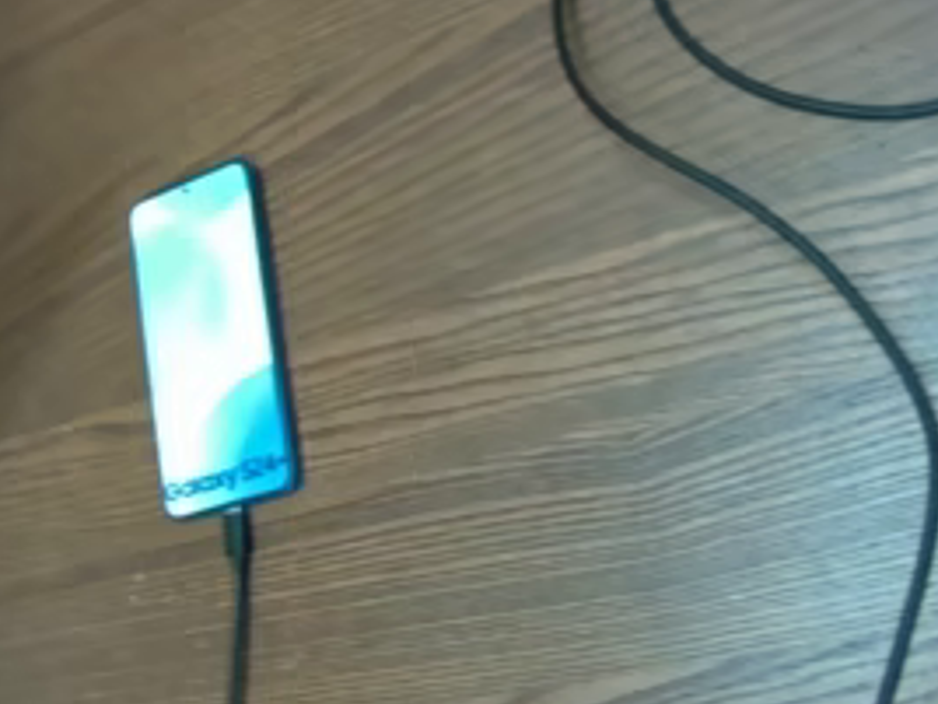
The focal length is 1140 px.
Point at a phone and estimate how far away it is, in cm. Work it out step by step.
Position in the image: (222, 408)
Endpoints: (191, 181), (234, 504)
Size in pixels = √((234 − 191)² + (504 − 181)²) = 326 px
True size ≈ 15.5 cm
Distance = focal length × true size / size in pixels = 1140 × 15.5 / 326 = 54.2 cm
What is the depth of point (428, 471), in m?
0.476
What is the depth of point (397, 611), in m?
0.476
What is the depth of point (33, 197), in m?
0.595
